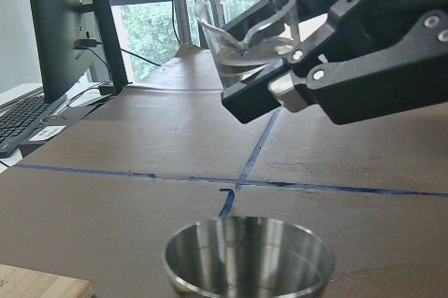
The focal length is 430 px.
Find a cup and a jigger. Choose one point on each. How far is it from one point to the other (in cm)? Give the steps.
Cup: pixel (245, 10), depth ~ 21.2 cm
Jigger: pixel (250, 276), depth ~ 17.7 cm
Offset across the image ~ 12.1 cm
Depth offset = 21.2 - 17.7 = 3.5 cm
Total distance = sqrt(offset across the image**2 + depth offset**2) = sqrt(12.1**2 + 3.5**2) = 12.6 cm
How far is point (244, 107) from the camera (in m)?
0.23
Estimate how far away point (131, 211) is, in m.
0.56
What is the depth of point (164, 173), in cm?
65.1
